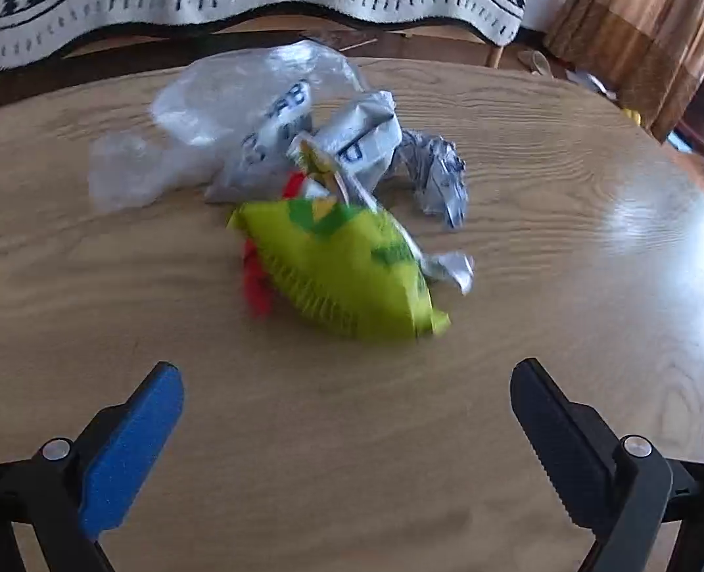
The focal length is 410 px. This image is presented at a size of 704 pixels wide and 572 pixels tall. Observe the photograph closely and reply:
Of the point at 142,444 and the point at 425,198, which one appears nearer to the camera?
the point at 142,444

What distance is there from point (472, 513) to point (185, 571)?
112 mm

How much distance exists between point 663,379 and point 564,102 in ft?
1.071

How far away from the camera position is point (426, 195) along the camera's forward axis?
0.221 metres

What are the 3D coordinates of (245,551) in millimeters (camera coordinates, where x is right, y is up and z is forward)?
(-37, -97, 120)

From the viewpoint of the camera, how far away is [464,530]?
0.136 metres

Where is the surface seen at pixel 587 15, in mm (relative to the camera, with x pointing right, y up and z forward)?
(1247, 1365, 1480)

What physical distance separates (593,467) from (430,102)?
31.0 cm

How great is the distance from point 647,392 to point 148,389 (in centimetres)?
24.3

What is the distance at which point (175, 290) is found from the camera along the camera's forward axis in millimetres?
175

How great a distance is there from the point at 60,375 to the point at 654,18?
2.331 metres

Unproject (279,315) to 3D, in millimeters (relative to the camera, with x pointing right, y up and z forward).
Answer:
(-32, -14, 178)

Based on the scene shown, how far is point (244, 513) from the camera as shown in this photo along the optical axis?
12.9 cm

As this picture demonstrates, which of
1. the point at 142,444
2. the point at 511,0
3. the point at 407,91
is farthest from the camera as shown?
the point at 511,0

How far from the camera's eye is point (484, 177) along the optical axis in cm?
26.1

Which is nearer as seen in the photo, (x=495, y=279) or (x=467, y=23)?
(x=495, y=279)

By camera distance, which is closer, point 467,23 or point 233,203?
point 233,203

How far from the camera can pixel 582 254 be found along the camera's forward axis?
0.236 m

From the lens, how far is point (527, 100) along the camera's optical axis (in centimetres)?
35.2

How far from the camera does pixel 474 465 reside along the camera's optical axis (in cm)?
15.2

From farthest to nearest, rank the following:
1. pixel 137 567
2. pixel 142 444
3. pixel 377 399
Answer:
pixel 377 399 → pixel 137 567 → pixel 142 444

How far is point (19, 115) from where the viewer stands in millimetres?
226

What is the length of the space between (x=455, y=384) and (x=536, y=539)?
82mm
